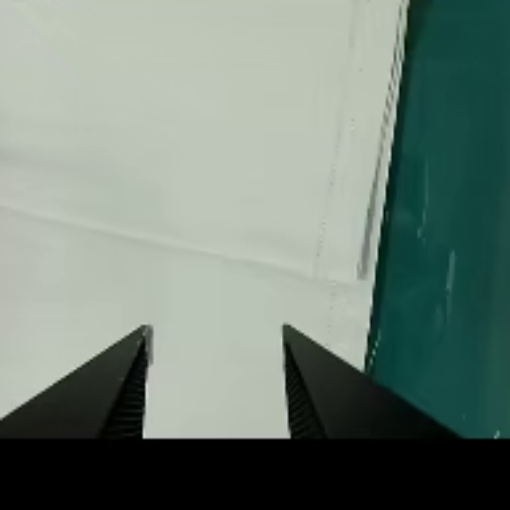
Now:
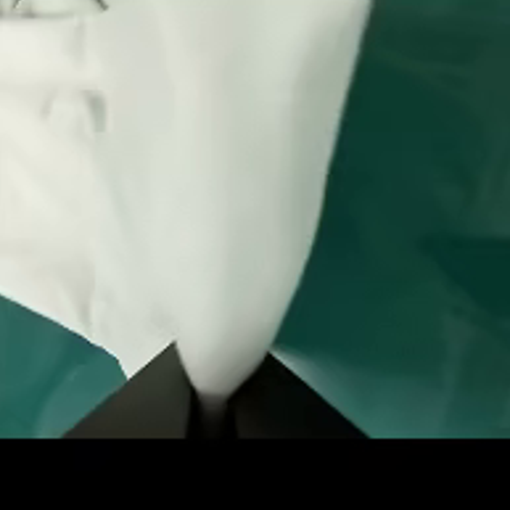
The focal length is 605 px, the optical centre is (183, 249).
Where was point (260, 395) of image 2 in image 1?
on the gripper
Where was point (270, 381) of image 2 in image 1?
on the gripper
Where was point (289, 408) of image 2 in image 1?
on the gripper
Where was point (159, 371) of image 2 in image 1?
on the gripper
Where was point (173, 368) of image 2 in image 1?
on the gripper
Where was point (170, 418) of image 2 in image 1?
on the gripper
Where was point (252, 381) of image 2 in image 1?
on the gripper
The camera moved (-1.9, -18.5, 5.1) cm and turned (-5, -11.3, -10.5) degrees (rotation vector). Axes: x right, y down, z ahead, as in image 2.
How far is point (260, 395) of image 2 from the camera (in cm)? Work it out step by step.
In image 1: it moves with the camera, so can't triangulate
Estimated depth ≈ 12.1 cm
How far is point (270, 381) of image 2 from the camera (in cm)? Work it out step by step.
In image 1: it moves with the camera, so can't triangulate
Estimated depth ≈ 12.6 cm
